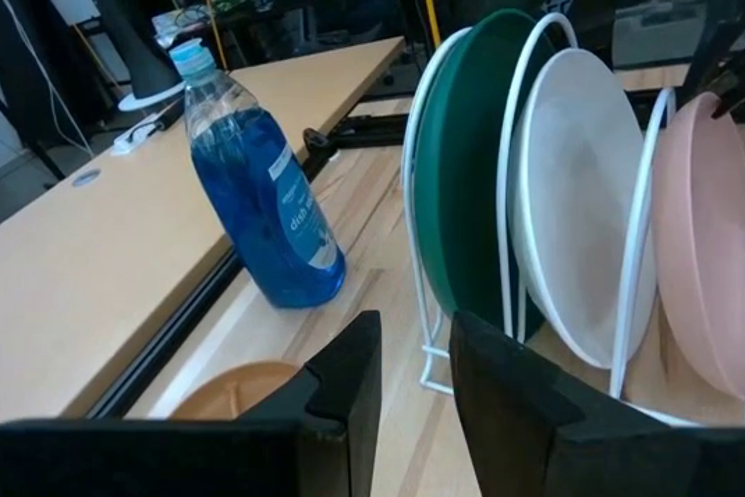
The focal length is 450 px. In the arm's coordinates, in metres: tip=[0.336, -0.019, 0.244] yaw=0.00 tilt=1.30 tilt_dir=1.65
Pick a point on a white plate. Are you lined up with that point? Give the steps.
White plate: at (577, 137)
Spot straight below the gripper: below the picture
Offset right in the picture: about 0.125 m
Offset up in the picture: about 0.230 m
Picture right, in the arm's axes = (cos(yaw), sin(yaw)) = (cos(0.00), sin(0.00)) = (1.000, 0.000)
Picture up, in the arm's axes = (-sin(yaw), cos(yaw)) = (0.000, 1.000)
Move = offset right * picture right + offset up * picture up = 0.125 * (1.000, 0.000) + 0.230 * (0.000, 1.000) = (0.125, 0.230) m
Goal = tip + move = (0.336, -0.019) + (0.125, 0.230) = (0.461, 0.211) m
Length of the move = sqrt(0.125^2 + 0.230^2) = 0.262 m
Lined up (within 0.02 m)? 0.262 >= 0.02, so no
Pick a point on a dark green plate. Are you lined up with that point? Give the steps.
Dark green plate: at (460, 131)
Spot straight below the gripper: below the picture
Offset right in the picture: about 0.040 m
Offset up in the picture: about 0.184 m
Picture right, in the arm's axes = (cos(yaw), sin(yaw)) = (cos(0.00), sin(0.00)) = (1.000, 0.000)
Picture up, in the arm's axes = (-sin(yaw), cos(yaw)) = (0.000, 1.000)
Move = offset right * picture right + offset up * picture up = 0.040 * (1.000, 0.000) + 0.184 * (0.000, 1.000) = (0.040, 0.184) m
Goal = tip + move = (0.336, -0.019) + (0.040, 0.184) = (0.376, 0.165) m
Length of the move = sqrt(0.040^2 + 0.184^2) = 0.188 m
Lined up (within 0.02 m)? 0.188 >= 0.02, so no
